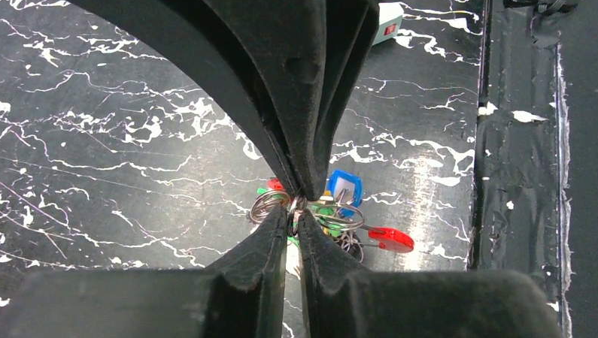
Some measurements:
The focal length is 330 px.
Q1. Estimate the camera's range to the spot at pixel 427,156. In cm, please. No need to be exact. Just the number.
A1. 30

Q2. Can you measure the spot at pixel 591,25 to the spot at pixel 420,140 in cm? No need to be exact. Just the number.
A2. 22

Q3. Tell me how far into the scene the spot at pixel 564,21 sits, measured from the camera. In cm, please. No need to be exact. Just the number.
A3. 33

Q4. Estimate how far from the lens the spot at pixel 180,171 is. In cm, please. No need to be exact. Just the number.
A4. 32

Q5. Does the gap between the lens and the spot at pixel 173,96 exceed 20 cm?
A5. Yes

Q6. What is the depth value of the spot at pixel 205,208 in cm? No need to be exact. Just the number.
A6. 31

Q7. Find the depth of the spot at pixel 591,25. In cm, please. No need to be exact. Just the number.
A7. 33

